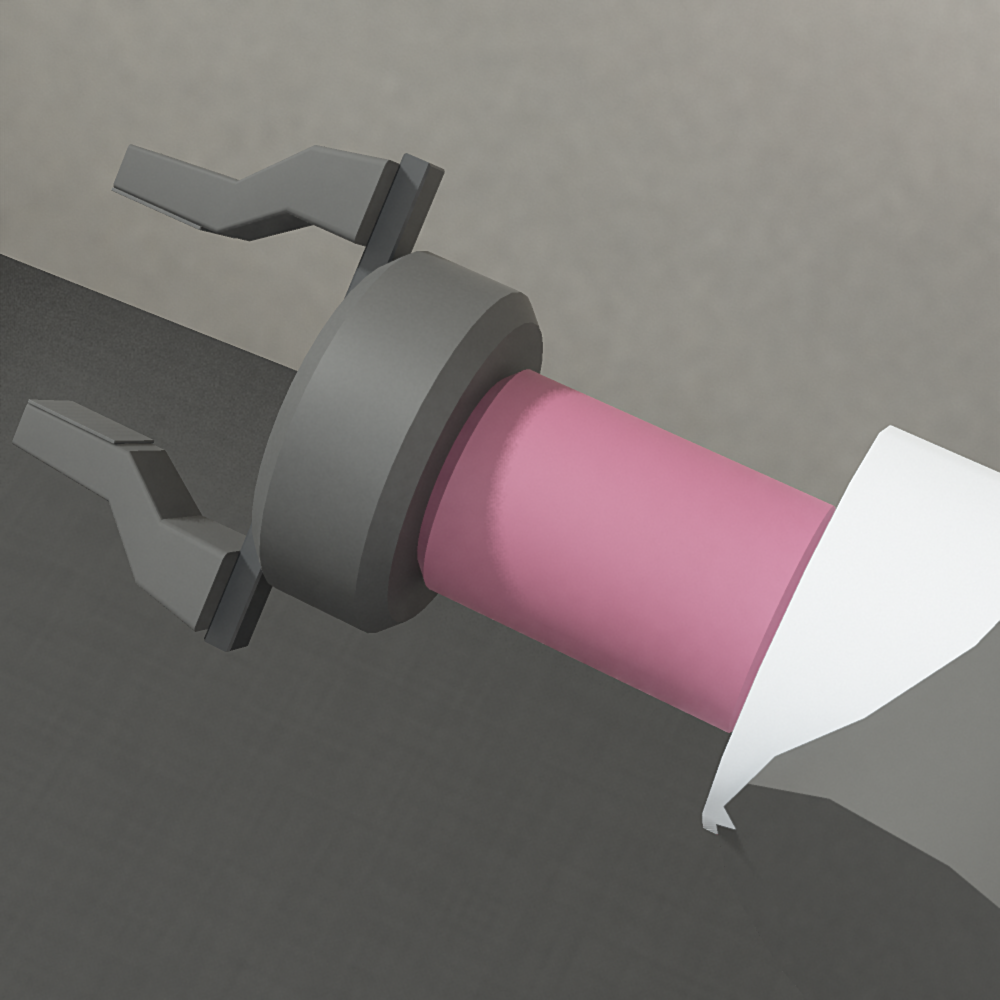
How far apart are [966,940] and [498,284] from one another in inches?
5.90

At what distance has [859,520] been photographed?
0.35 meters

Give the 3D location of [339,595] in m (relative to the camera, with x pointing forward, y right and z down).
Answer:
(0.379, -0.030, 0.018)

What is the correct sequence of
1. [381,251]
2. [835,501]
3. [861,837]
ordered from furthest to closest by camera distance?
[835,501]
[381,251]
[861,837]

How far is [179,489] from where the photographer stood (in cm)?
41.7

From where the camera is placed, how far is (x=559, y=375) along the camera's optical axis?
587 millimetres

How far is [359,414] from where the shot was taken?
1.193 feet

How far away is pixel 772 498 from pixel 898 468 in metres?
0.03

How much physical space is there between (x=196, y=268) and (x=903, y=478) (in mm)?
331

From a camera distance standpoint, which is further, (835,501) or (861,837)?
(835,501)

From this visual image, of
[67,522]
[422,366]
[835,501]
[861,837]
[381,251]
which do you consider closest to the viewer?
[861,837]

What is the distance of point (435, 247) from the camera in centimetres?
56.3

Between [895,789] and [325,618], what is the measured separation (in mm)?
313

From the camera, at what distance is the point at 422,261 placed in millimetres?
386

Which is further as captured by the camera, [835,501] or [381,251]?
[835,501]

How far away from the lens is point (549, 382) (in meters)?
0.39

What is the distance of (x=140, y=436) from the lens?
1.379 feet

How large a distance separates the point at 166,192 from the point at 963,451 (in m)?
0.23

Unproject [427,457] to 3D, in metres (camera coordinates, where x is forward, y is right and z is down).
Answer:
(0.365, -0.013, -0.008)

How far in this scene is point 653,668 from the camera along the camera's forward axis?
0.37 metres

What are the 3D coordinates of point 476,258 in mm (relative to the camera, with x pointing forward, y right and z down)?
(558, -6, -66)

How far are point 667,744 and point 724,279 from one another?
0.14 meters

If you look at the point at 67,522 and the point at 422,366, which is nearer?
the point at 422,366
